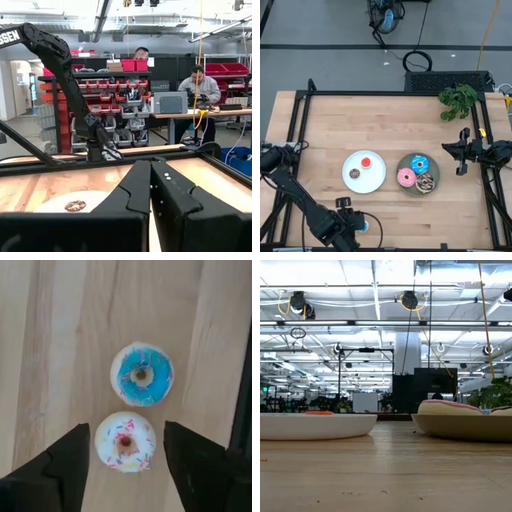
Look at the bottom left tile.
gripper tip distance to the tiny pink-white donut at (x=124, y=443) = 0.086 m
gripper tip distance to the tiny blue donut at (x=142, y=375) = 0.085 m
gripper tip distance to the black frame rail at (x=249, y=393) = 0.145 m
